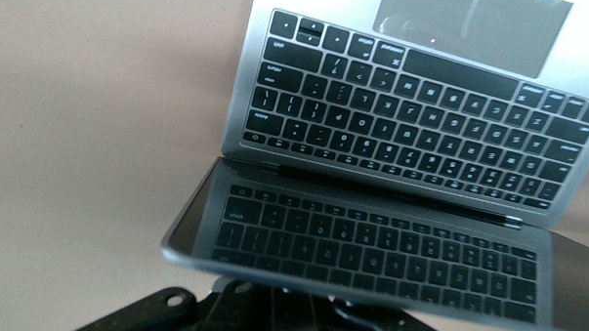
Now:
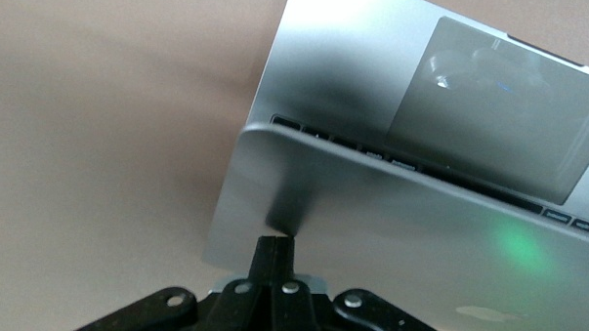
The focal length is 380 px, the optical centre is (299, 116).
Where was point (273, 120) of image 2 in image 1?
[274, 15]
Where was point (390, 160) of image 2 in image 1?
[380, 45]
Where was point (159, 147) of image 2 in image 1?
[173, 51]
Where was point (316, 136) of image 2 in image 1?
[313, 26]
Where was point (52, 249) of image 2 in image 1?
[83, 159]
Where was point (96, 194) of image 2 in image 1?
[119, 102]
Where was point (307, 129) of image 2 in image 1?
[304, 21]
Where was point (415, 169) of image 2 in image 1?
[403, 52]
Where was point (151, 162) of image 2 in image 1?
[167, 66]
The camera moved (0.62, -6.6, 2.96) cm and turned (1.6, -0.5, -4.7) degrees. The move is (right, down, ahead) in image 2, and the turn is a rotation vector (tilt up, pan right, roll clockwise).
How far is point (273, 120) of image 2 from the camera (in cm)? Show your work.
Match in image 1: (274, 15)
Lens distortion: small
Without the rotation = (274, 15) rotated by (-1.6, 0.5, 4.7) degrees = (285, 25)
Disparity in y = 25 − 120 = -95 px
Pixels from centre = 25 − 116 = -91 px
Depth = (focal length × move down − pixels from centre × move ahead) / disparity = (380 × (-6.6) − (-91) × 2.96) / (-95) = (-2508 − (-269.36)) / (-95) = -2238.64 / (-95) = 23.6 cm
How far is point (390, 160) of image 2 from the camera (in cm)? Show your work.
Match in image 1: (380, 45)
Lens distortion: small
Without the rotation = (380, 45) rotated by (-1.6, 0.5, 4.7) degrees = (388, 63)
Disparity in y = 63 − 160 = -97 px
Pixels from centre = 63 − 116 = -53 px
Depth = (focal length × move down − pixels from centre × move ahead) / disparity = (380 × (-6.6) − (-53) × 2.96) / (-97) = (-2508 − (-156.88)) / (-97) = -2351.12 / (-97) = 24.2 cm
